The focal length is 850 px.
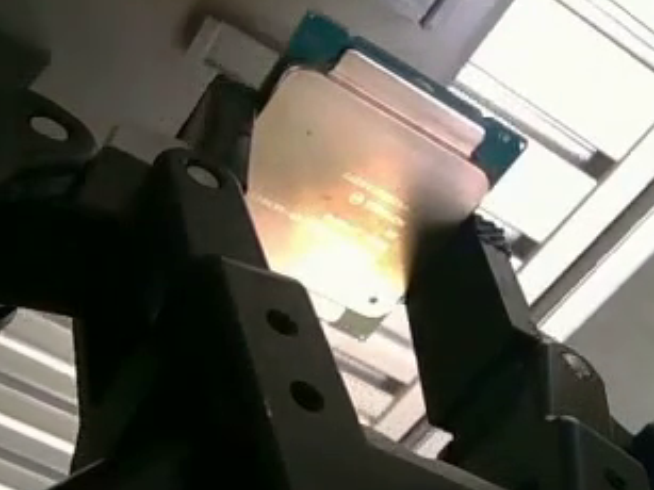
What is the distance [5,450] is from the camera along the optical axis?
35.5 cm

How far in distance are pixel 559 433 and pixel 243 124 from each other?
0.068 meters

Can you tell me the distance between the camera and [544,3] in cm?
25.6

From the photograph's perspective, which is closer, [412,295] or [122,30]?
[412,295]

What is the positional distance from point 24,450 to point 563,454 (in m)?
0.309

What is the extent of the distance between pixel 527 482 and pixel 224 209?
48mm

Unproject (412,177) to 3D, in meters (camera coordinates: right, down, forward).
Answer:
(0.014, -0.011, 0.143)

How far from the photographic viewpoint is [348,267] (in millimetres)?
153

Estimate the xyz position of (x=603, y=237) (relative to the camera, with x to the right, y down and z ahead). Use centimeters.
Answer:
(10.0, -0.3, 30.4)

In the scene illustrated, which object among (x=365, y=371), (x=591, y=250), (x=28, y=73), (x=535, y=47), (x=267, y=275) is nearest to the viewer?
(x=267, y=275)

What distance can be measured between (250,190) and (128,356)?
5.1cm

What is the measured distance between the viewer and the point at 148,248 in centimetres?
10.2

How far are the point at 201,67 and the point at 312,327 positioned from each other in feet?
0.579

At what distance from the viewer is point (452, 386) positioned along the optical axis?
0.133m

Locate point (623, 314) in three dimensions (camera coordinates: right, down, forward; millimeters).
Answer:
(491, 115, 1403)

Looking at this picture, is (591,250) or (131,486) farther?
(591,250)

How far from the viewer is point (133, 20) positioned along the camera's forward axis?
248mm

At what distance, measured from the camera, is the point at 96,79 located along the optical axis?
10.17 inches

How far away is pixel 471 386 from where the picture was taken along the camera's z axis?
12.9 centimetres

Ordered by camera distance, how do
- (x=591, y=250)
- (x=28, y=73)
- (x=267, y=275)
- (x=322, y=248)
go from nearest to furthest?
(x=267, y=275) < (x=322, y=248) < (x=28, y=73) < (x=591, y=250)

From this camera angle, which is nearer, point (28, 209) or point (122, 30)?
point (28, 209)

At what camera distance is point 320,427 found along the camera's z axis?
76 millimetres

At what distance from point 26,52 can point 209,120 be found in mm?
143
